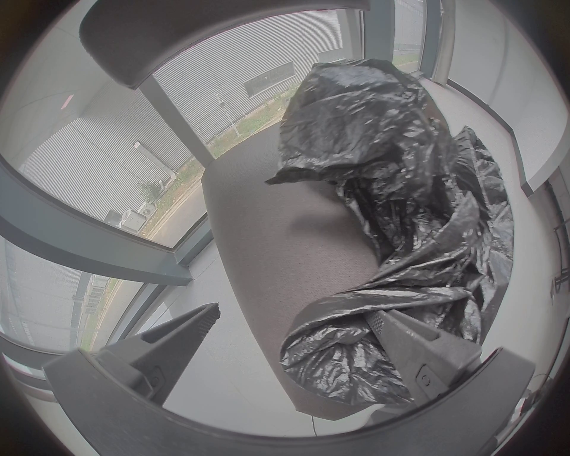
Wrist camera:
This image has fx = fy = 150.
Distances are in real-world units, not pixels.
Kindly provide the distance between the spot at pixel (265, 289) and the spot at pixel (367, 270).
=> 9.3 cm.
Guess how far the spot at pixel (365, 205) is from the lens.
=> 12.5 cm.
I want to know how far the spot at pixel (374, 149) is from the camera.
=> 6.8 cm.
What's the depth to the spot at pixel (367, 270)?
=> 11.8 cm.
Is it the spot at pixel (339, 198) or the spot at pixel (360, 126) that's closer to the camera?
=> The spot at pixel (360, 126).
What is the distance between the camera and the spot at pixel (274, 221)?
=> 15.9 cm.
